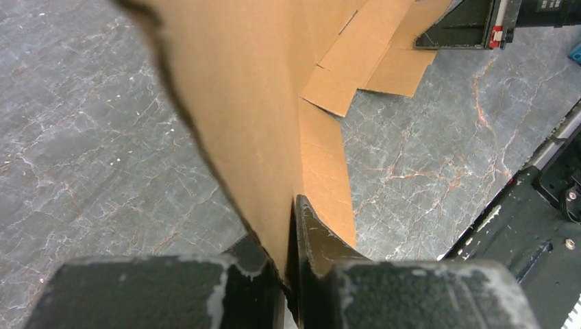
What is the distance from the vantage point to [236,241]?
0.936 ft

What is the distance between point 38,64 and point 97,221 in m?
0.203

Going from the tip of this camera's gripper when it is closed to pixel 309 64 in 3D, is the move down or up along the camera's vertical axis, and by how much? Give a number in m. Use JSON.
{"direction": "up", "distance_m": 0.138}

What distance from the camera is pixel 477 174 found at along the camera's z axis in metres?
0.342

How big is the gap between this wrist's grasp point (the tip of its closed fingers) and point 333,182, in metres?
0.172

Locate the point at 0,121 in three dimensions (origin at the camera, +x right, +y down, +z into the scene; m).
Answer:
(-0.303, -0.045, 0.302)

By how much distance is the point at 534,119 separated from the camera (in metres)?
0.382

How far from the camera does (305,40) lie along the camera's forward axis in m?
0.334

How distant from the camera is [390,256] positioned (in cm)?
29.6

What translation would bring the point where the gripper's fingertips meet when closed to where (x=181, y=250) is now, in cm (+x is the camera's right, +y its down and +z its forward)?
(-10.4, 6.1, 12.7)

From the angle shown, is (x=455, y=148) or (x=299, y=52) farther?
(x=455, y=148)

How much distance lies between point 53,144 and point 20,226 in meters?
0.084

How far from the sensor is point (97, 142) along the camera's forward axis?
0.305 meters

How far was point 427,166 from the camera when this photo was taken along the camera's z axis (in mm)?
339

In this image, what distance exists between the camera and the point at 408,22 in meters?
0.412

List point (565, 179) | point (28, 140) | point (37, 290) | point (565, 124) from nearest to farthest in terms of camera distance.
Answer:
point (37, 290)
point (28, 140)
point (565, 179)
point (565, 124)

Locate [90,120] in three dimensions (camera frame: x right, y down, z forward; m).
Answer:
(-0.218, -0.048, 0.313)

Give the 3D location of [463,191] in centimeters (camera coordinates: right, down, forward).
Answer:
(19.0, 3.0, 33.2)

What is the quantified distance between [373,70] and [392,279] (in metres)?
0.382

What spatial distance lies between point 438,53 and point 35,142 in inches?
19.35

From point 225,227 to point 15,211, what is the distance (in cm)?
19.4

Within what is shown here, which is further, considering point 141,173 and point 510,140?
point 510,140

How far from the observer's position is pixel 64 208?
278 millimetres

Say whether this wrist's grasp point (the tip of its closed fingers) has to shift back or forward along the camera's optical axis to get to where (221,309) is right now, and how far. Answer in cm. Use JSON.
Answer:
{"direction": "back", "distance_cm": 11.6}

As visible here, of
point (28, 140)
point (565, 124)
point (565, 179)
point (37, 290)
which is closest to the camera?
point (37, 290)

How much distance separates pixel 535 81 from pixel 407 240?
0.308m

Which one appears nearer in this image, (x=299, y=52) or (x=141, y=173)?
(x=141, y=173)
